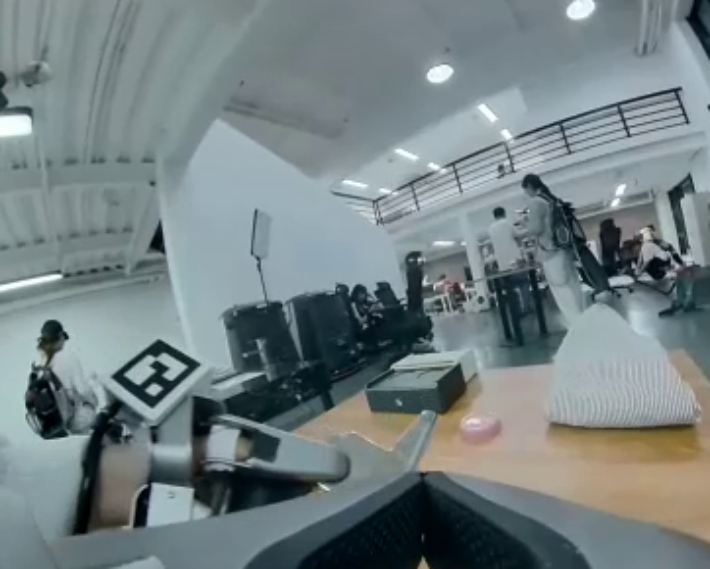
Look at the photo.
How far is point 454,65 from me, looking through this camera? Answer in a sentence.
Along the camera's viewing axis, point 454,65 is 16.3 ft out.
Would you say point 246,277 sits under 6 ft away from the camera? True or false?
False
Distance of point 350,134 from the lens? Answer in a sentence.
Looking through the camera, point 350,134 is about 23.0 ft away.
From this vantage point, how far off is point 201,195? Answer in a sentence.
Point 201,195 has a depth from the camera of 8.8 ft.
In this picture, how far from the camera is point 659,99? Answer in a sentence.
The z-distance from the camera to point 659,99 is 10.5 ft.
